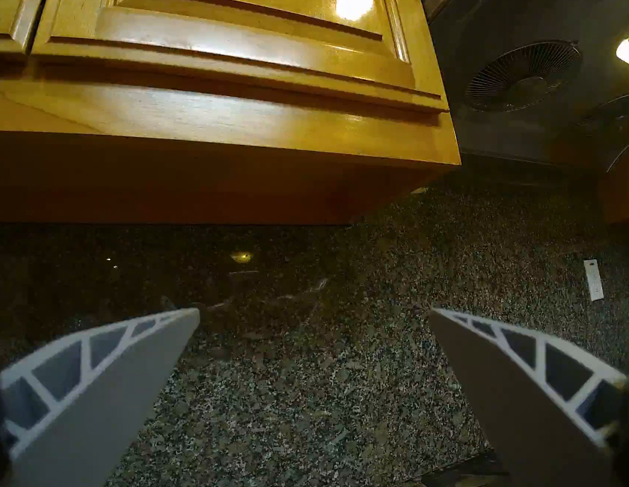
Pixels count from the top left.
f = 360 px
When you look at this picture and think about how far things are from the camera, which would you say is nearer, point (256, 67) or point (310, 256)?
I'd say point (256, 67).

What depth would a depth sensor at the camera report for point (294, 116)? Round it.
I'd estimate 33 cm.

Estimate how far from the lens point (396, 62) is. Round it.
About 37 cm.

Tell me how much more distant point (622, 165) is than point (551, 42). Round it.
Around 45 cm, I think.

Are the camera and point (27, 334) separated by more than 80 cm?
Nope.

Compute the norm of the vector from point (310, 256) to point (256, 67). Round it.
About 36 cm.

Checking: how far is point (27, 334) from point (551, 42)? Round it.
About 87 cm, straight-line.

